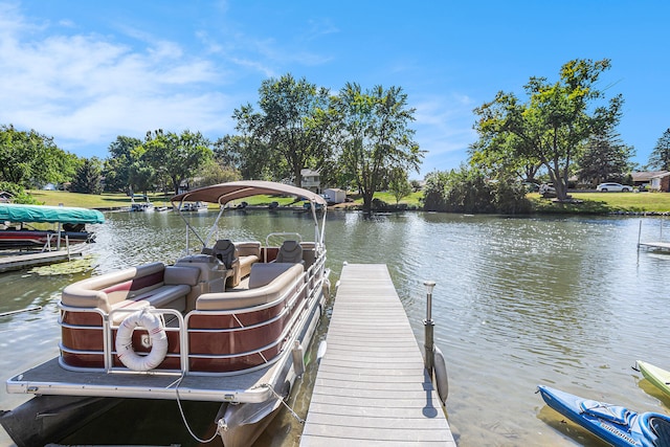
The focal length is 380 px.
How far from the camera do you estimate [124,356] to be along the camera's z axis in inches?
158

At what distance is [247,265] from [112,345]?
4899 mm

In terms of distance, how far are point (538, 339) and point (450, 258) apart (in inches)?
360

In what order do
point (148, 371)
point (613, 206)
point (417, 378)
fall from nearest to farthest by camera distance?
1. point (148, 371)
2. point (417, 378)
3. point (613, 206)

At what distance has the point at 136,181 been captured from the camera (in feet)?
233

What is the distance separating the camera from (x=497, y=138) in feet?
143

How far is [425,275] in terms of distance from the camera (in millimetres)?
13586

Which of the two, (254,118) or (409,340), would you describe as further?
(254,118)

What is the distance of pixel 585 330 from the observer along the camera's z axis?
841 cm

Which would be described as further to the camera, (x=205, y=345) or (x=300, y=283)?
(x=300, y=283)

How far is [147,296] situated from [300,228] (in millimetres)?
23116

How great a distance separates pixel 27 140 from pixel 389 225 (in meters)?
45.1

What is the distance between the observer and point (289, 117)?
51.1 metres

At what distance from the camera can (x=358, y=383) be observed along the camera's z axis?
5.09 meters

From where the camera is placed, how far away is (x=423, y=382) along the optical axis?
513cm

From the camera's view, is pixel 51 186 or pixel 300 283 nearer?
pixel 300 283

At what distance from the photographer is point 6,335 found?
26.0 ft

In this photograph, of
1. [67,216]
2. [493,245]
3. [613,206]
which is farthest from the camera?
[613,206]

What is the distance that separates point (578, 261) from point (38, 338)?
1842 cm

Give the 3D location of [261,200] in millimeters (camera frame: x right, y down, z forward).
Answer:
(-12541, -3913, 64125)

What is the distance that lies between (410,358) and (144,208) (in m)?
53.0

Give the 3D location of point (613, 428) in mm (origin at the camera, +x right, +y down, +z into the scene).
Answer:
(3234, 2379, 4375)

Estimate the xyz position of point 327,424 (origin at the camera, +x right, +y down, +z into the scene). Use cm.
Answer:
(-9, 225, 422)
